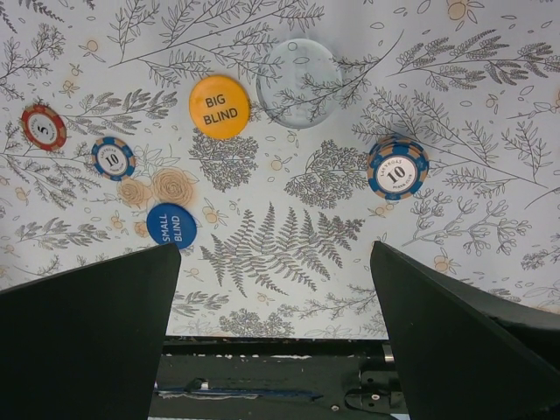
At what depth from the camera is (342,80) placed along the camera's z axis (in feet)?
0.826

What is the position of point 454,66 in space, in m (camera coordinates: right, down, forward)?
(0.123, -0.101, 0.237)

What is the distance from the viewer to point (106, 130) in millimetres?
294

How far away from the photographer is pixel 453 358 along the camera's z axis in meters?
0.084

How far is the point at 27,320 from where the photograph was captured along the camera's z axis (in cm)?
7.2

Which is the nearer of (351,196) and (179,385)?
(351,196)

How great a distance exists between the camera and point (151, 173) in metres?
0.306

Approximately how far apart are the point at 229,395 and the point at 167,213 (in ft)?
0.814

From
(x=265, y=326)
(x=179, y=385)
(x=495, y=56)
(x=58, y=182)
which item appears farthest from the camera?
(x=179, y=385)

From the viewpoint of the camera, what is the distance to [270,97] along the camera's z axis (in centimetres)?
26.1

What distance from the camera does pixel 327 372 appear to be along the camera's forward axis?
1.253 ft

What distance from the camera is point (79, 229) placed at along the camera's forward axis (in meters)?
0.345

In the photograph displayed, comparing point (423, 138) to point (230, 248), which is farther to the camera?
point (230, 248)

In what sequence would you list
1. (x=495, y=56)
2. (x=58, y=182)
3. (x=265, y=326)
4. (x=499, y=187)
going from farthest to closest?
(x=265, y=326) > (x=58, y=182) > (x=499, y=187) > (x=495, y=56)

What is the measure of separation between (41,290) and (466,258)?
12.39 inches

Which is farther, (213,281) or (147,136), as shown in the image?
(213,281)

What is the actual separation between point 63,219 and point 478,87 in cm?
38.4

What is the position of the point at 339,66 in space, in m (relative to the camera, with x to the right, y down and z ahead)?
(0.044, -0.105, 0.248)

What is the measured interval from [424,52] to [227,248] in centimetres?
23.0

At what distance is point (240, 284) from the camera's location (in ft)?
1.140

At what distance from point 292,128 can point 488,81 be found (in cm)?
14.3

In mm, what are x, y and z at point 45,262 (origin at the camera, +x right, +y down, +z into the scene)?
(-255, 56, 371)

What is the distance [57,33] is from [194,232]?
7.59 inches
